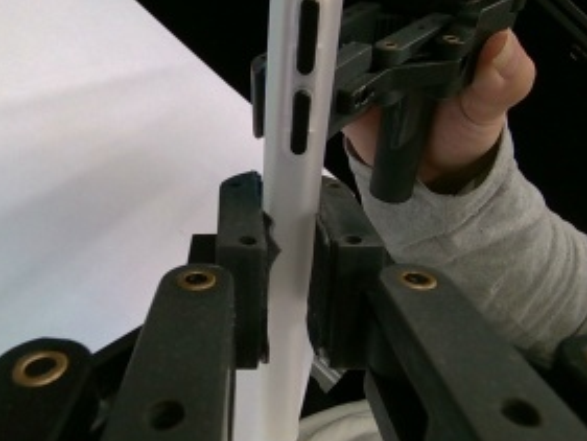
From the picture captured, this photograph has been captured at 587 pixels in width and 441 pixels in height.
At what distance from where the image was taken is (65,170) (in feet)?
0.857

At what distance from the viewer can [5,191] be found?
0.221 meters

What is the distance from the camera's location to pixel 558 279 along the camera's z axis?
1.062 ft

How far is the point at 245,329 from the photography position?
8.3cm

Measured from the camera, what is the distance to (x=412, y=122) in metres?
0.195

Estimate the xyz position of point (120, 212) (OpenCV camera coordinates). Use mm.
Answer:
(-107, -5, 271)

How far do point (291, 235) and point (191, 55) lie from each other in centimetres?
48.4

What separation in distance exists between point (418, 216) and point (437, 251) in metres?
0.030

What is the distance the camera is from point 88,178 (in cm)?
27.0

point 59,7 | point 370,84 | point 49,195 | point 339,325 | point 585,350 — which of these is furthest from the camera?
point 59,7

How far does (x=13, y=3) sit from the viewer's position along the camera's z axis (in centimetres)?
33.5

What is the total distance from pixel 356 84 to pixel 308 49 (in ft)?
0.231

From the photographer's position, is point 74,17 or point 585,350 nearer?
point 585,350

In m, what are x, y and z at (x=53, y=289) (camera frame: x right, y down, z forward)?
(-0.114, 0.033, 0.206)

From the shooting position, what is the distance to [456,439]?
0.172 ft

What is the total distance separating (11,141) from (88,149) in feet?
0.165

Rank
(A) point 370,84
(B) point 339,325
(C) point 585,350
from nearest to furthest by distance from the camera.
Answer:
(C) point 585,350
(B) point 339,325
(A) point 370,84

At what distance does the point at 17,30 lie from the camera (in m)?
0.316

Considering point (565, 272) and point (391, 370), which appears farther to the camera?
point (565, 272)

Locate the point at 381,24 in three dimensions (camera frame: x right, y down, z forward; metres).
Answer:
(0.037, -0.084, 0.196)

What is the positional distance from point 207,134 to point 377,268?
0.359m

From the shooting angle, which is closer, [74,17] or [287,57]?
[287,57]

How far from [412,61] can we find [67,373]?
147 mm
